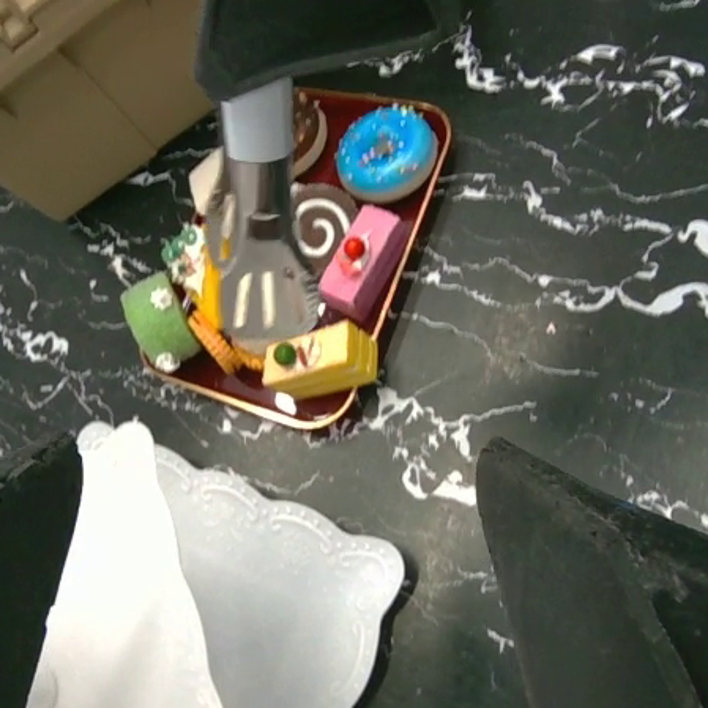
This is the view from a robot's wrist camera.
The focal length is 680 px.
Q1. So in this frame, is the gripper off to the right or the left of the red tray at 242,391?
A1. right

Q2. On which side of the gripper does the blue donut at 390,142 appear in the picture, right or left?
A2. right

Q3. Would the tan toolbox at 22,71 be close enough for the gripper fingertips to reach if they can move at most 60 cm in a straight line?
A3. yes

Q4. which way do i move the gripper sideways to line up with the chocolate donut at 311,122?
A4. right

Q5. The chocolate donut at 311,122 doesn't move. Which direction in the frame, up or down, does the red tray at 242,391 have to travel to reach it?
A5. up

